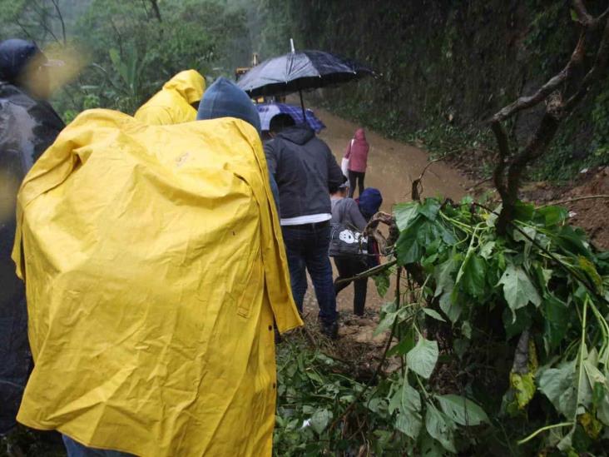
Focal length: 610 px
The camera is separated from point (201, 293) by 1.9 m.
In this photo, of the person in yellow raincoat at (155, 288) and the black umbrella, the one closer to the camera is the person in yellow raincoat.
Measured in 3D, the distance from the person in yellow raincoat at (155, 288) to the black umbrella at (300, 73) is 2.9 m.
Between point (26, 106) and point (175, 246), the one lying at greater depth is point (26, 106).
From where the picture was taken, point (557, 8) is about 5.9 m away.
